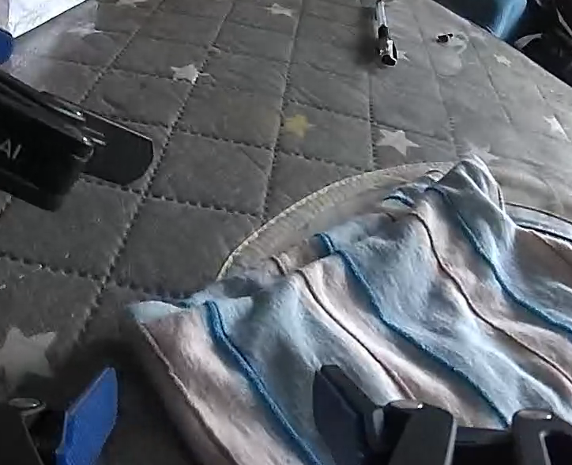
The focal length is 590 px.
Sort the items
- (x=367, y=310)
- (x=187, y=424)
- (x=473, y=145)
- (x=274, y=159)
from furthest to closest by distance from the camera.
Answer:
(x=473, y=145) > (x=274, y=159) > (x=367, y=310) > (x=187, y=424)

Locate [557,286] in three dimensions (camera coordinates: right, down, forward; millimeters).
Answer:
(127, 25, 251)

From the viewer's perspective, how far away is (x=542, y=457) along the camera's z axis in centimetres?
7.6

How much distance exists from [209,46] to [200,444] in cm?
29.1

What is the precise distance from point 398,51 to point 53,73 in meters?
0.273

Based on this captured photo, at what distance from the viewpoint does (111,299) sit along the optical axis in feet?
0.676

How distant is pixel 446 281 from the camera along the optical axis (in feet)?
0.781

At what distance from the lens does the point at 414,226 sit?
240 millimetres

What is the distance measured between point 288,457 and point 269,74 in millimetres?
263

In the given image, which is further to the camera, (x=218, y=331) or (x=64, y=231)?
(x=64, y=231)

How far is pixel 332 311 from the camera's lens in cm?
20.7

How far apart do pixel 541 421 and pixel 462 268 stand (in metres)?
0.164

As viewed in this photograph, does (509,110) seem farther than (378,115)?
Yes

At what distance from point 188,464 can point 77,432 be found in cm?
7.8

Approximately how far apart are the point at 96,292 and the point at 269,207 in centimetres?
9.3

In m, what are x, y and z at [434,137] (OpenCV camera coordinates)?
(0.094, -0.059, 0.356)

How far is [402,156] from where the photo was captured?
327mm

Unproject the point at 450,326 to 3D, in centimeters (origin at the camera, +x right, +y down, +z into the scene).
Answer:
(6.5, 3.6, 22.0)

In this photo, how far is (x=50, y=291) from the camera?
201 mm

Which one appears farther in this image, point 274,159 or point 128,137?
point 274,159

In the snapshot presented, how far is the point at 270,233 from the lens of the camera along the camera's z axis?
254 millimetres

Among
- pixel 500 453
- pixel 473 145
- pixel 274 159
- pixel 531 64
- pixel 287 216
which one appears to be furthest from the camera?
pixel 531 64

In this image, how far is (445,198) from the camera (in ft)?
0.848
